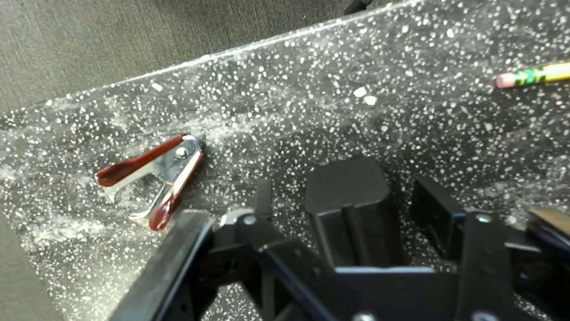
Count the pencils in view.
One pencil
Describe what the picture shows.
A gripper is over a dark speckled surface with a black object near its jaws, a metal spring clamp with red handles to the left, and the eraser end of a pencil at the right edge.
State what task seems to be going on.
A robot gripper appears to be reaching toward or handling a black object on a speckled countertop.
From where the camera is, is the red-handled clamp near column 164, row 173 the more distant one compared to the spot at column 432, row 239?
Yep.
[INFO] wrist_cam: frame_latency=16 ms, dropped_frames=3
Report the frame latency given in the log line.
16 ms
